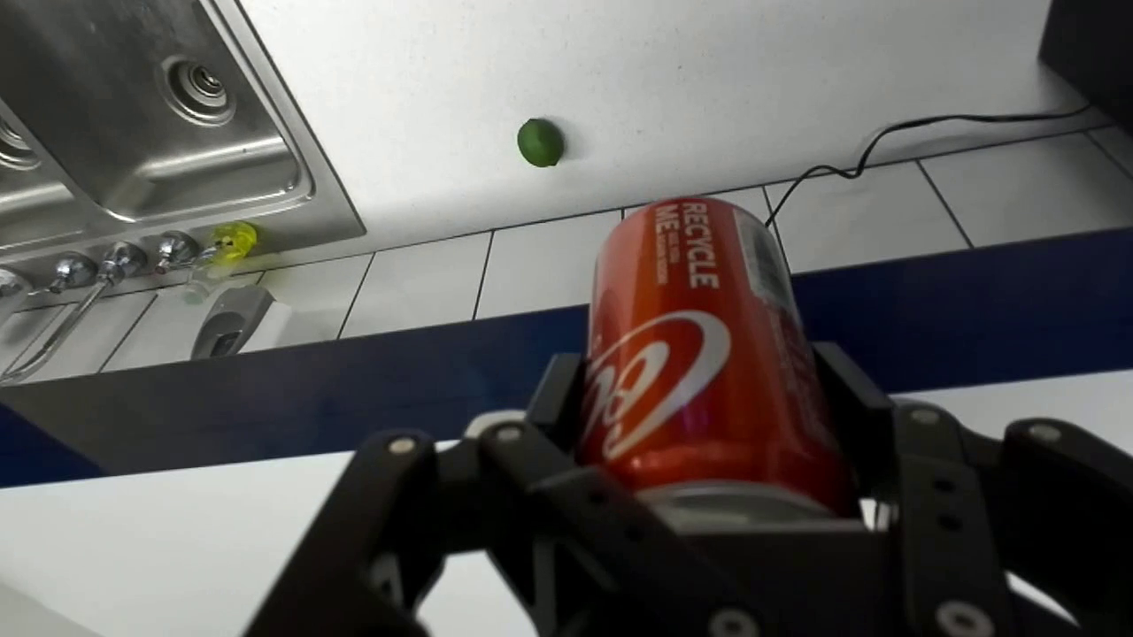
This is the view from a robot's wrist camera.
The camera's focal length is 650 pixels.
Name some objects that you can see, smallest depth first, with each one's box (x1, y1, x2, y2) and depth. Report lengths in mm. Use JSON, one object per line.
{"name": "green lime", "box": [518, 119, 565, 167], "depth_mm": 853}
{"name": "yellow dish soap bottle", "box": [183, 221, 258, 304], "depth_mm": 991}
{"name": "stainless steel sink", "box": [0, 0, 365, 282], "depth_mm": 1032}
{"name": "metal faucet", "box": [154, 231, 200, 274], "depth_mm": 1033}
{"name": "metal faucet", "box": [0, 242, 147, 386], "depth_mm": 1057}
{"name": "metal faucet", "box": [0, 268, 31, 325], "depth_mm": 1101}

